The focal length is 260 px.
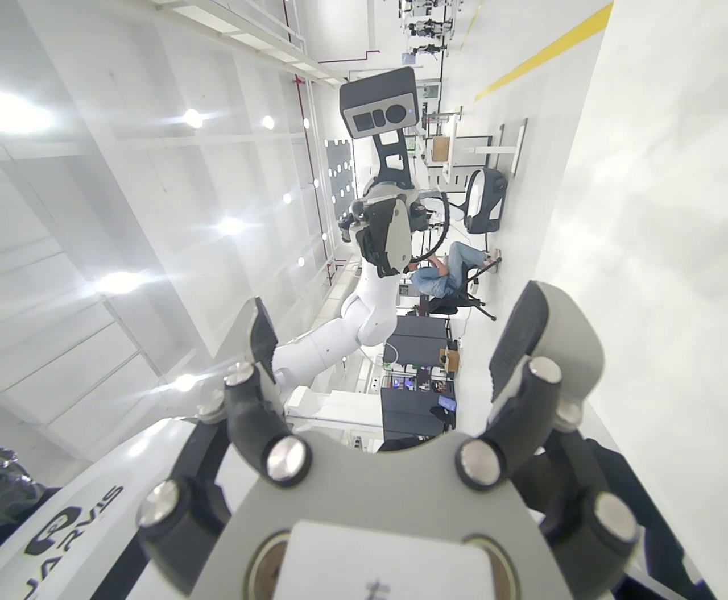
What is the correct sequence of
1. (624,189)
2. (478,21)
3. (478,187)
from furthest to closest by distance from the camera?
(478,21) > (478,187) > (624,189)

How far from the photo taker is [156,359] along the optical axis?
3566mm

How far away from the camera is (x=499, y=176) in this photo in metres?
2.680

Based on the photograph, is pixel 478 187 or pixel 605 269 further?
pixel 478 187

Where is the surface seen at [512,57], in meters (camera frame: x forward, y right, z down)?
(2.676, 1.332, -2.364)

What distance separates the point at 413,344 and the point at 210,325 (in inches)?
130.79

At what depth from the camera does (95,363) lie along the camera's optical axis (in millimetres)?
2954

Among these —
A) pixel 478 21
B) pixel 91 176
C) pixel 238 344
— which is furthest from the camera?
pixel 478 21

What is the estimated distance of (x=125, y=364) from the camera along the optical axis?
3.224 m

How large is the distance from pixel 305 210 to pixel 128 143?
335.7cm

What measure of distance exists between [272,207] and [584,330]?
5.959 m

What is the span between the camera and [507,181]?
2713mm

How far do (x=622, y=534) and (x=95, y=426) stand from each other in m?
4.756

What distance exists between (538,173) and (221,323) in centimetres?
487.0

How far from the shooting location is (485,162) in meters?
3.267

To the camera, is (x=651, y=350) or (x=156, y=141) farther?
(x=156, y=141)

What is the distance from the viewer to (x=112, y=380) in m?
3.103

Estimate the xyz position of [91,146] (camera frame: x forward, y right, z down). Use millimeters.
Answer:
(2922, -3410, -1560)

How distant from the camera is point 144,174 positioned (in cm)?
331.7

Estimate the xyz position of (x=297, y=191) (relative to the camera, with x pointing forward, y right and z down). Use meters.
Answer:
(6.016, -2.118, -2.137)

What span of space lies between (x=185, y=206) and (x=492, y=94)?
15.093 ft

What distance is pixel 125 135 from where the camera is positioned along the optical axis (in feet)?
10.561
